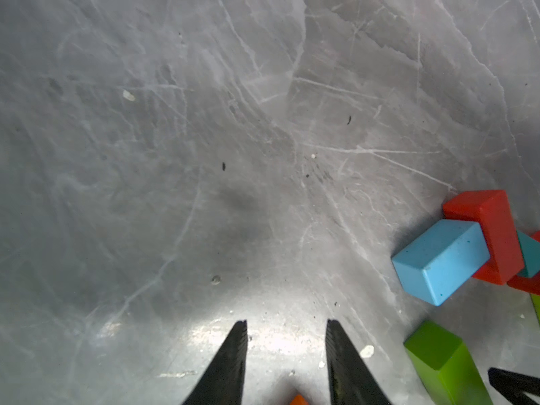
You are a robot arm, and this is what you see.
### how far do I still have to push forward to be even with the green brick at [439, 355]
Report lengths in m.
0.032 meters

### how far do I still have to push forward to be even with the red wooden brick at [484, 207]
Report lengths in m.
0.077 meters

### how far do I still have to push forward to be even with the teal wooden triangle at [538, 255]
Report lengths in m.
0.078 meters

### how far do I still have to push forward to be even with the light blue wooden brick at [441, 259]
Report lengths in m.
0.053 meters

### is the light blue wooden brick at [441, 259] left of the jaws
nope

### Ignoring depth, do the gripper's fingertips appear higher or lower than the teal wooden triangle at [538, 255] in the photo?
lower

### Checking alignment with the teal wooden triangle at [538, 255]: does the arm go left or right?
right

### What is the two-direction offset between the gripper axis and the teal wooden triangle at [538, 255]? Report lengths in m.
0.191 meters right, 0.026 meters down

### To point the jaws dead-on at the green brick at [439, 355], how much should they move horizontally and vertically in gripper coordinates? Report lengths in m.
0.099 meters right, 0.069 meters down

